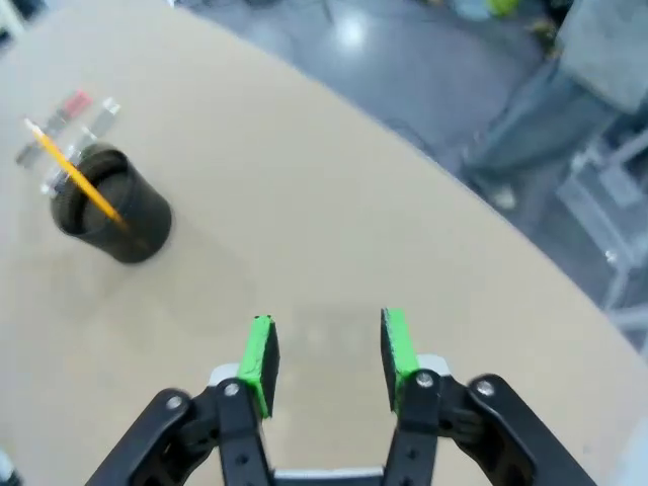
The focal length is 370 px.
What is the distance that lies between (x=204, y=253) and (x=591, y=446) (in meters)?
0.481

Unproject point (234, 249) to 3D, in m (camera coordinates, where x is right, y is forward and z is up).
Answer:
(-0.086, 0.341, 0.001)

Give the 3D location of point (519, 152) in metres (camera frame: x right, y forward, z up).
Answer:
(0.622, 1.029, 0.312)

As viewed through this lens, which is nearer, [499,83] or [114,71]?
[114,71]

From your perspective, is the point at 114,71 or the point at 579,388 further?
the point at 114,71

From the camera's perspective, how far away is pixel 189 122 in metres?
0.378

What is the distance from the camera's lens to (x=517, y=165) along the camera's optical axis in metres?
1.093

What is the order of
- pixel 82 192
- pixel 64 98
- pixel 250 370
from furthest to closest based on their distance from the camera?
pixel 64 98
pixel 82 192
pixel 250 370

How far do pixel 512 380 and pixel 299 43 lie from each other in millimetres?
1631

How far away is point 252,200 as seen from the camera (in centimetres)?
35.5

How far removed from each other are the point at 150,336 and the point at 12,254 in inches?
8.72

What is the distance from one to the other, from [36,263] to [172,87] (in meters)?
0.264

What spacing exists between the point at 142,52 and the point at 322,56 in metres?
1.247

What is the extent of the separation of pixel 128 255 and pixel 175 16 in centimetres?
37.2

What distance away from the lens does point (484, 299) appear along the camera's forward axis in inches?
13.36

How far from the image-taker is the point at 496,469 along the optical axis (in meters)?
0.083

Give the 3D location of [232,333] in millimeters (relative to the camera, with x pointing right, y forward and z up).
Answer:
(-83, 319, -75)

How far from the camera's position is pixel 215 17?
5.057ft

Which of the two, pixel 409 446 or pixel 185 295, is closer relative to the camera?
pixel 409 446

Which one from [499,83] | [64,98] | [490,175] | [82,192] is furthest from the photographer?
[499,83]

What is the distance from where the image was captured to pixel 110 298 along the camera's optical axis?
1.051 ft

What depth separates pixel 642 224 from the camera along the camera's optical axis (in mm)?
1260

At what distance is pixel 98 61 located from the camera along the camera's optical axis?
1.336ft
